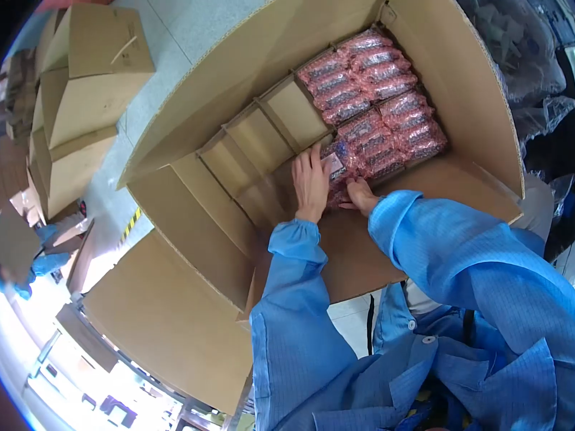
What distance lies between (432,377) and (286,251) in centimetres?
29.9

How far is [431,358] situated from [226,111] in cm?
59.7

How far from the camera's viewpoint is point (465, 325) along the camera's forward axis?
0.277 m

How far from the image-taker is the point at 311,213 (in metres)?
0.432

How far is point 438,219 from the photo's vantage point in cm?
25.3

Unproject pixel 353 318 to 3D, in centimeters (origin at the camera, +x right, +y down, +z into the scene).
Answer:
(35.8, 58.0, 111.1)

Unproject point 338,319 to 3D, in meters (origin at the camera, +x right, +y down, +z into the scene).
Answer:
(0.293, 0.628, 1.202)

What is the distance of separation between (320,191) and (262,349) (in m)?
0.315

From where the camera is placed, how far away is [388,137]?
17.79 inches

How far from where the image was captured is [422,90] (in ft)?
1.276

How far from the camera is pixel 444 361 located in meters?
0.155

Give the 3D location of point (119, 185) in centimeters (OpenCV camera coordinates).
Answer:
(-33.8, -5.8, 34.8)

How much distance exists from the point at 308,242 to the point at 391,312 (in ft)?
0.842

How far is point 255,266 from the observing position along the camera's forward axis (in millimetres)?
593

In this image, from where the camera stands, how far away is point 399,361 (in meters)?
0.208

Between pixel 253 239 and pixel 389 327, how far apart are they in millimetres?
430

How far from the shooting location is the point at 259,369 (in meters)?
0.230

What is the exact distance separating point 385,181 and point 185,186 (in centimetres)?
50.7
